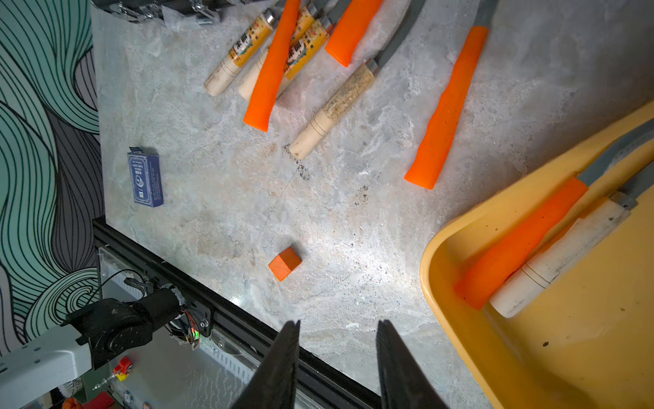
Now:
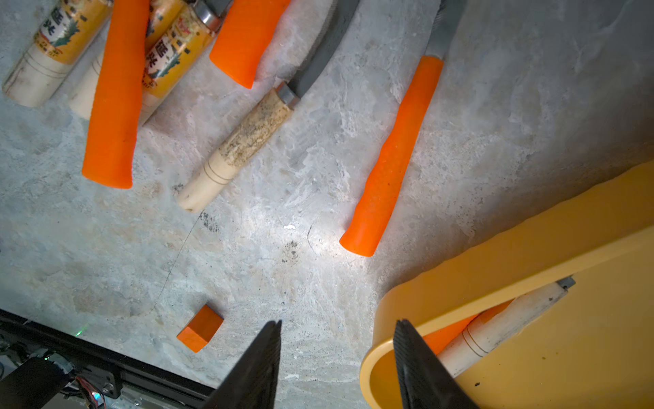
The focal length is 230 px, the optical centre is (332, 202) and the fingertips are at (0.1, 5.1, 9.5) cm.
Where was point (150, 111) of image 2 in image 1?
[281, 90]
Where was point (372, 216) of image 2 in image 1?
[431, 150]
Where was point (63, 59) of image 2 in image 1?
[239, 63]
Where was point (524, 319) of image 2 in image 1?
[585, 242]
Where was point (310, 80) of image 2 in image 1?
[388, 55]
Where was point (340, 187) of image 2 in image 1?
[406, 136]
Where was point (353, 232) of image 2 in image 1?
[415, 167]
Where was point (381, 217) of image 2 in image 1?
[439, 152]
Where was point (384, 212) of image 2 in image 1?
[441, 147]
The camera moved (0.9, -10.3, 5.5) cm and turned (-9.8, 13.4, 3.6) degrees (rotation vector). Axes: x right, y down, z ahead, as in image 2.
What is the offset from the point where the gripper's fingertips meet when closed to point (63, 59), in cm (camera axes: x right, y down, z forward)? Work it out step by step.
In image 1: (239, 63)
Lens distortion: small, but non-square pixels can throw off triangulation
Depth by eye ≈ 17.5 cm
Right of the camera ≈ -20.6 cm
Down from the camera ≈ -10.1 cm
From the fingertips = (right, down, depth) − fingertips = (-20.6, -10.1, 17.5) − (0.1, 5.1, 9.5) = (-20.7, -15.2, 8.0) cm
Would the fingertips close on that exact spot? no
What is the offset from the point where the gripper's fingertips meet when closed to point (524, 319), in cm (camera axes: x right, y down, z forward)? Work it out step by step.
In image 1: (585, 242)
Lens distortion: small
With the camera's turn undone = (585, 242) rotated by (9.8, -13.4, -3.6) degrees = (488, 187)
Shift in y = 187 − 319 = -132 px
Pixels from centre = 187 − 202 = -15 px
Depth = (focal length × move down − pixels from centre × move ahead) / shift = (230 × (-10.3) − (-15) × 5.5) / (-132) = (-2369 − (-82.5)) / (-132) = -2286.5 / (-132) = 17.3 cm
Right of the camera ≈ 14.4 cm
Down from the camera ≈ 8.2 cm
From the fingertips = (right, down, depth) − fingertips = (14.4, 8.2, 17.3) − (0.1, 5.1, 9.5) = (14.3, 3.1, 7.8) cm
Would the fingertips close on that exact spot? no
